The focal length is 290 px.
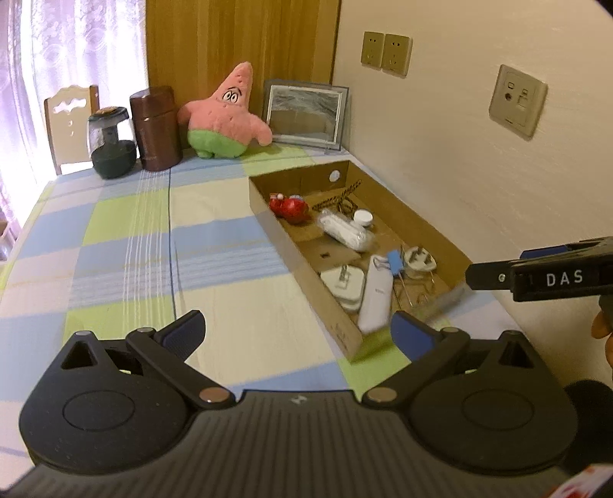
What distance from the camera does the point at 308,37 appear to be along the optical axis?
624 mm

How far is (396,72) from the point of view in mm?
494

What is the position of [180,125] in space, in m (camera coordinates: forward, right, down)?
(0.625, -0.294, -0.292)

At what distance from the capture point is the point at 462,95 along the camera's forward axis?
1.212 feet

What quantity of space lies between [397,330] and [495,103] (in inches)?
15.59

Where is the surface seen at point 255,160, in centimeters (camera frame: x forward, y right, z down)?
(66.4, -10.4, -19.9)

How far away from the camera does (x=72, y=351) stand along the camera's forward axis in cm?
6.7

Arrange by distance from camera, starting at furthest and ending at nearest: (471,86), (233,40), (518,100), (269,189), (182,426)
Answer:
(233,40), (269,189), (471,86), (518,100), (182,426)

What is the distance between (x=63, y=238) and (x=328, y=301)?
505 mm

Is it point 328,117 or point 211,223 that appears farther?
point 328,117

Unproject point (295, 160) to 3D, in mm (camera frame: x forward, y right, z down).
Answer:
(675, -7, -201)

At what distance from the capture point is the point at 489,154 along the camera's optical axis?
13.96 inches

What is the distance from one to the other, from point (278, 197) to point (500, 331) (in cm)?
41.3

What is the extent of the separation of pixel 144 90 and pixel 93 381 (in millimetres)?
696

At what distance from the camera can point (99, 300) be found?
33.3cm

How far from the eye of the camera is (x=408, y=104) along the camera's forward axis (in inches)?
19.52

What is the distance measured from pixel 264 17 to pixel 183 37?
0.678ft

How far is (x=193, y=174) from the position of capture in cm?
60.5

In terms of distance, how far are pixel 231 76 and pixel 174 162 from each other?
9.99 inches

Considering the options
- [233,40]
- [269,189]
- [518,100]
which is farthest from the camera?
[233,40]

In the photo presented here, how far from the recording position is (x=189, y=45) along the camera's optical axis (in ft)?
1.751

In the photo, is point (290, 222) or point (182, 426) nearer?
point (182, 426)

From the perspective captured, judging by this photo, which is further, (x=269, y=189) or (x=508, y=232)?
(x=269, y=189)
